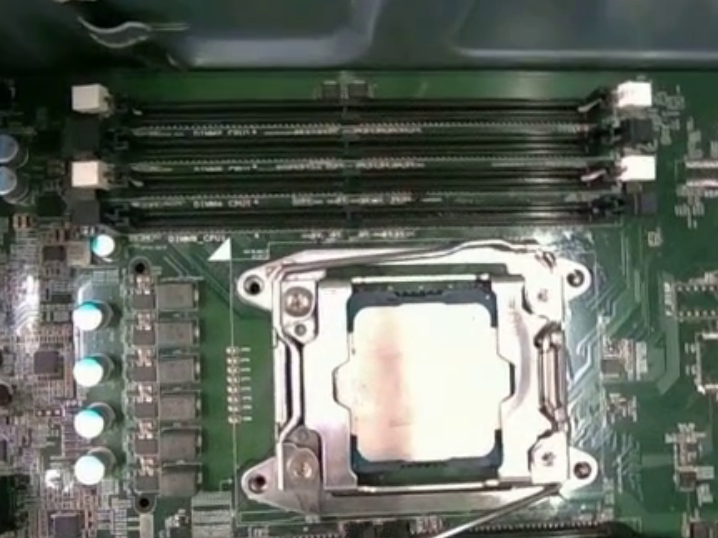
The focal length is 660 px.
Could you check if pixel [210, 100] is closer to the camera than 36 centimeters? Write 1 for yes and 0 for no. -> 1
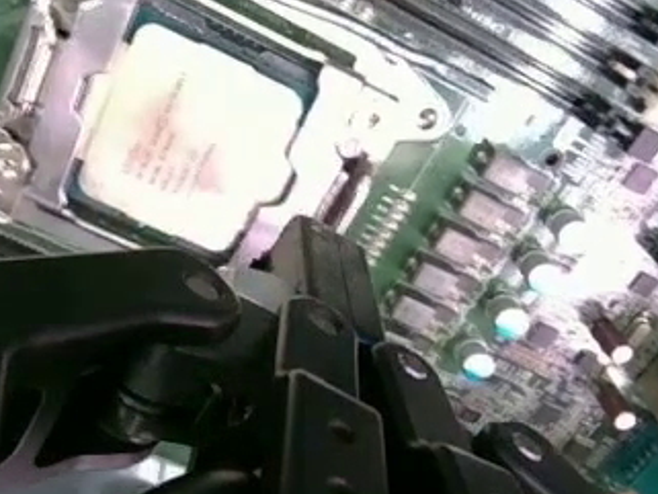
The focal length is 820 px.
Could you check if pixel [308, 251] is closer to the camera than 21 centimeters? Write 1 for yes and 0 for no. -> 1
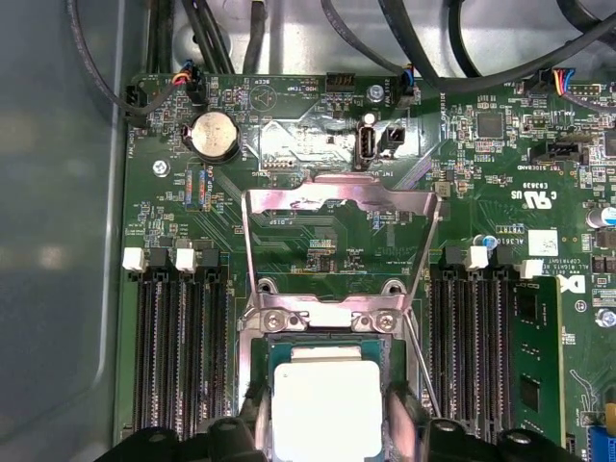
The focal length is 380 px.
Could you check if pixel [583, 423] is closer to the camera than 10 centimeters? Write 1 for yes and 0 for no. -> 0
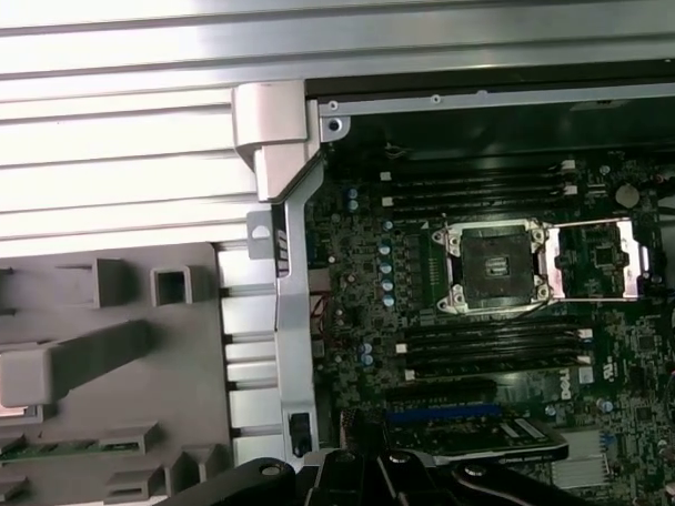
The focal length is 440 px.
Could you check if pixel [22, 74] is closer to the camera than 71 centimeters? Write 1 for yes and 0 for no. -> 1
